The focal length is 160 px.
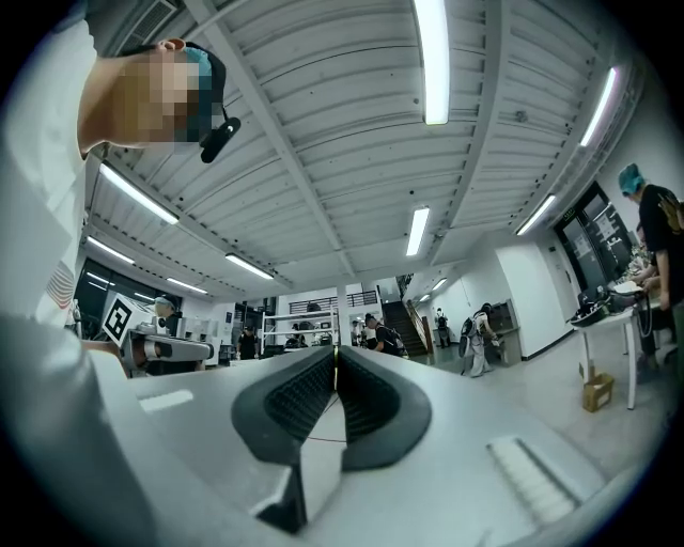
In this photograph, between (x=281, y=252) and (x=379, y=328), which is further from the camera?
(x=281, y=252)

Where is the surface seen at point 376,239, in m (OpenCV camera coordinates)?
(0.729, -0.584, 3.107)

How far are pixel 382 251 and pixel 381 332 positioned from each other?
1752 millimetres

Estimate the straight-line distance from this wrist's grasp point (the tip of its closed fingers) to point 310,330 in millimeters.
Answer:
4006

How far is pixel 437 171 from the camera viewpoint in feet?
5.698

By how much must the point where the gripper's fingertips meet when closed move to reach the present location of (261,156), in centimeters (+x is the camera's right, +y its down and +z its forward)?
(-83.7, -127.2, 132.8)

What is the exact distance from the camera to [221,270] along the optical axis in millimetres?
3659

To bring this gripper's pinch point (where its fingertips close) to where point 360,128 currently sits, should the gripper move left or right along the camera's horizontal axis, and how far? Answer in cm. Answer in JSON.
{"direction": "right", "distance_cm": 21.5}

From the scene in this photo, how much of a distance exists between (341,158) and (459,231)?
2.951 metres

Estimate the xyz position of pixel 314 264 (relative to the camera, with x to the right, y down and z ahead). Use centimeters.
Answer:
(-60.4, -12.3, 387.4)

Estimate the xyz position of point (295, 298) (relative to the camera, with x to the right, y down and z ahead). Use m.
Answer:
(-1.773, 1.171, 6.308)

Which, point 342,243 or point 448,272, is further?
point 448,272

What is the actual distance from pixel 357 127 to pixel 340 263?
9.684ft

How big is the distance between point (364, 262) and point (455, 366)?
3360 millimetres

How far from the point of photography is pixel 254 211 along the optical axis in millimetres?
2126

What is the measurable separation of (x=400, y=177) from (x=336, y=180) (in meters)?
0.829

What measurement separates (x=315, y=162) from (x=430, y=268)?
151.96 inches

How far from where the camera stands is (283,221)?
2413mm

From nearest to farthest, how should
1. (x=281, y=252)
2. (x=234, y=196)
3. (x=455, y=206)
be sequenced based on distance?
(x=234, y=196) < (x=455, y=206) < (x=281, y=252)

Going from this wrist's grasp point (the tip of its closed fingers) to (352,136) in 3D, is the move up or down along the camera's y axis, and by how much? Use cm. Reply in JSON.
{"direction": "up", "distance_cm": 140.3}

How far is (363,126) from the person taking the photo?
1.271 metres

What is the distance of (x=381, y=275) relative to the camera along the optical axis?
14.289 ft

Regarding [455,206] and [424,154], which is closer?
[424,154]

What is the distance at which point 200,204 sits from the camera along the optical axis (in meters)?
1.804

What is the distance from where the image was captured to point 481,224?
2.750 metres

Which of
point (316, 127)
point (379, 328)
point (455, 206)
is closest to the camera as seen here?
point (316, 127)

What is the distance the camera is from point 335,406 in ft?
7.556
